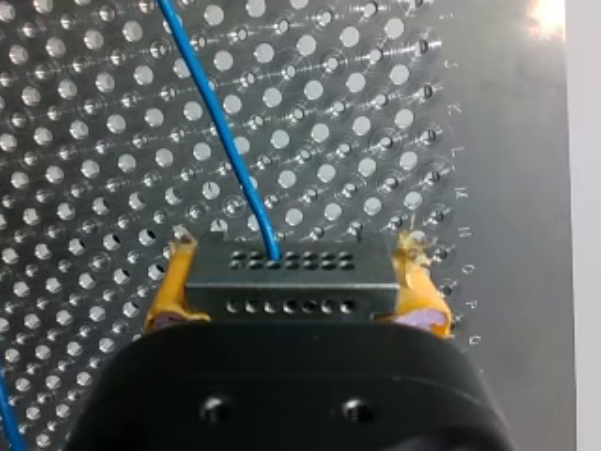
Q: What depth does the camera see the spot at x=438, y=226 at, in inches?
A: 10.9 inches
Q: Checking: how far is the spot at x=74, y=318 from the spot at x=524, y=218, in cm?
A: 24.4 centimeters
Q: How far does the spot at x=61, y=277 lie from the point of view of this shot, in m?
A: 0.307 meters
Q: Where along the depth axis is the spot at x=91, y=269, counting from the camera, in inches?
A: 12.0 inches
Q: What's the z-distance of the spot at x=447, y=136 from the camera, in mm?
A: 263 millimeters
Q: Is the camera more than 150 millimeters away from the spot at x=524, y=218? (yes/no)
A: Yes
